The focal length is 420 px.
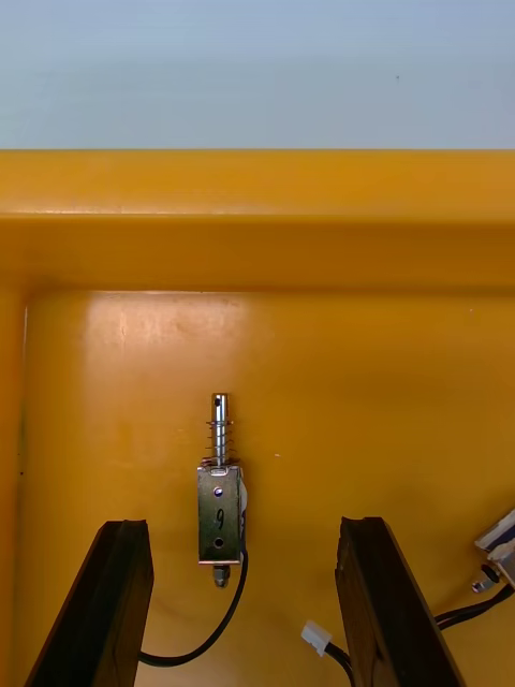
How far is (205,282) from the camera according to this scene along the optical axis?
141 millimetres

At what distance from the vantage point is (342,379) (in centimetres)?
14.8

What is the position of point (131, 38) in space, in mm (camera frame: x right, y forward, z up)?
(-45, 163, 116)

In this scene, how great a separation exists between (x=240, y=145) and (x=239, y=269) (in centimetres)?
6.2

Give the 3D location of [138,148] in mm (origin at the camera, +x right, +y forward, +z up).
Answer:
(-41, 160, 70)

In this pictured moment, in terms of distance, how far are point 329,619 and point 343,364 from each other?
3.45 inches

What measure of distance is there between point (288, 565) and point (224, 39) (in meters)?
0.196

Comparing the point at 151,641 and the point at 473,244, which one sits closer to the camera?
the point at 473,244

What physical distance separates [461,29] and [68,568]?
24.5 centimetres

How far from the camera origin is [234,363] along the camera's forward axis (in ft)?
0.494

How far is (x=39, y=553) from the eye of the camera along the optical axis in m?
0.150

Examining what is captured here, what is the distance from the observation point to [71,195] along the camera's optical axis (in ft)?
0.283

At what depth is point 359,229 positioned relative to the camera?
89 millimetres

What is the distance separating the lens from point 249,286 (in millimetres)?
146

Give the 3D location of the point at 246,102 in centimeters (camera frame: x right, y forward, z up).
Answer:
(0.0, 15.9, 8.8)

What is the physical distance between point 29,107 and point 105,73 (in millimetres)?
33

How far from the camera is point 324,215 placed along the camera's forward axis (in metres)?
0.085

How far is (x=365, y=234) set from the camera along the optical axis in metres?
0.092

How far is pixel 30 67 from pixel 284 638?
0.233 metres

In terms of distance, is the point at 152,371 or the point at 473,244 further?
the point at 152,371
